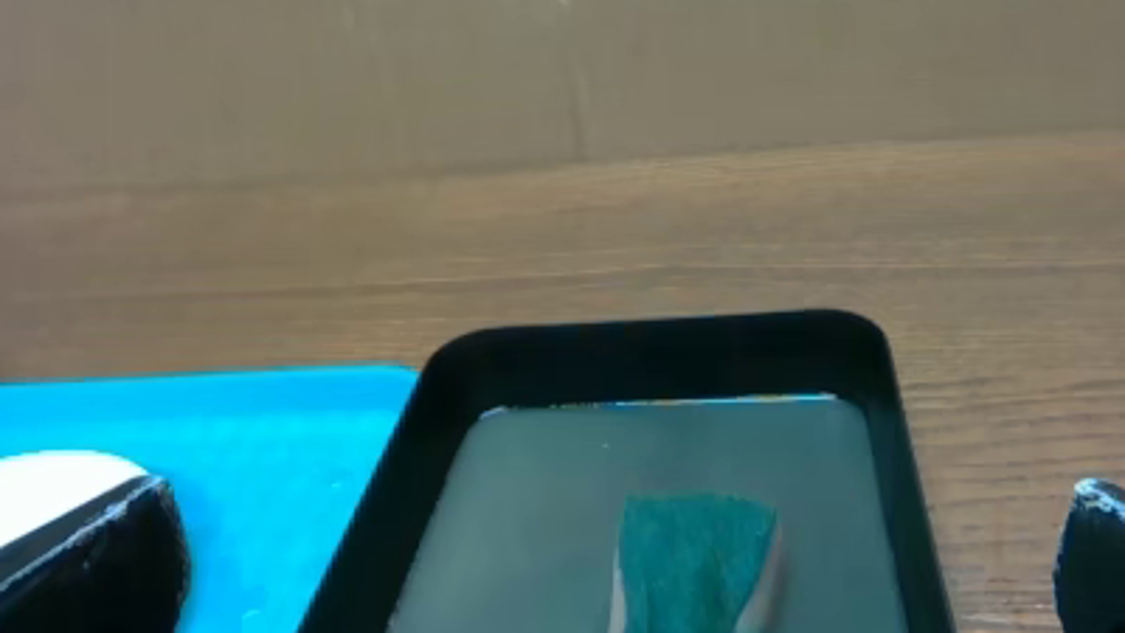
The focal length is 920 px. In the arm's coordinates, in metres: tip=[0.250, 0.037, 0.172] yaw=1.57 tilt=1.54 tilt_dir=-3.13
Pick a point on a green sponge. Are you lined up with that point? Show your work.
Green sponge: pixel (696, 538)
Where the gripper would land, going straight down: below the picture
Gap right in the picture ≈ 0.001 m
Gap up in the picture ≈ 0.142 m
Picture right, in the arm's axes = (cos(yaw), sin(yaw)) = (cos(1.57), sin(1.57)) = (0.001, 1.000)
Picture up, in the arm's axes = (-sin(yaw), cos(yaw)) = (-1.000, 0.001)
Move = gap right × picture right + gap up × picture up = 0.001 × (0.001, 1.000) + 0.142 × (-1.000, 0.001) = (-0.142, 0.001) m
New position = tip + move = (0.250, 0.037) + (-0.142, 0.001) = (0.108, 0.038) m
Distance to move = √((-0.142)² + 0.001²) = 0.142 m
Lined up (within 0.02 m)? 0.142 ≥ 0.02, so no
